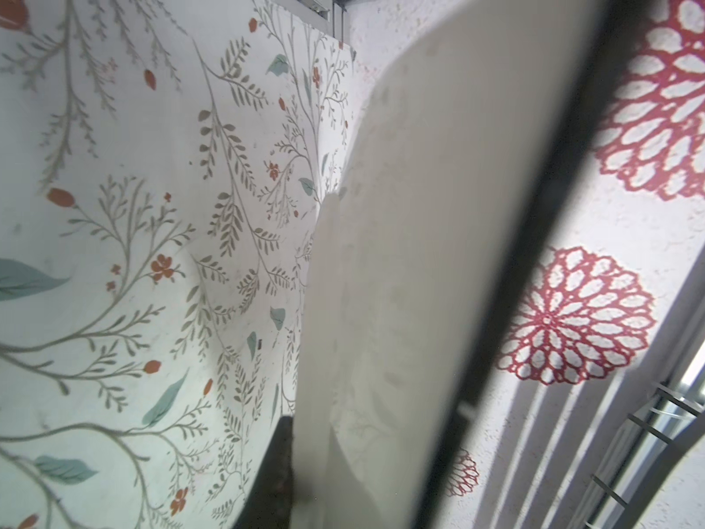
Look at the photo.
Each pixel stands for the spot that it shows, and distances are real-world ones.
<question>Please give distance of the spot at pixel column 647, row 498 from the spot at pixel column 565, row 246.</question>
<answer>Approx. 0.260 metres</answer>
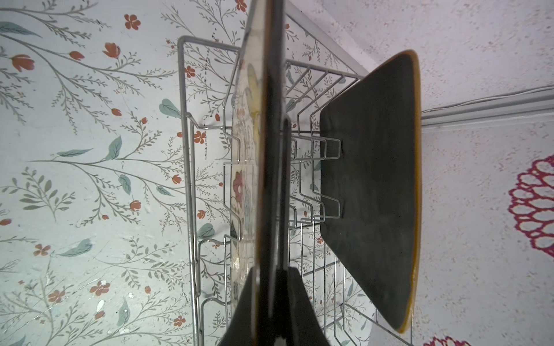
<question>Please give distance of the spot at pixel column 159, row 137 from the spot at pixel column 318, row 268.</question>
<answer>Approx. 0.346 metres</answer>
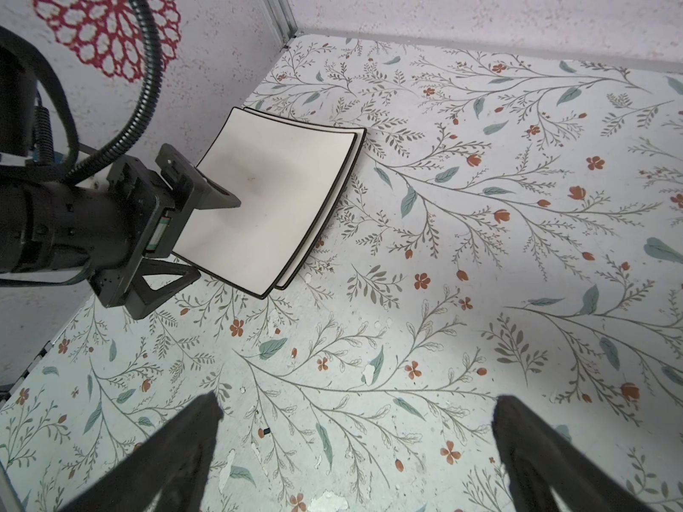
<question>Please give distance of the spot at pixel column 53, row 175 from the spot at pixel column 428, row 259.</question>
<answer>Approx. 0.297 metres</answer>
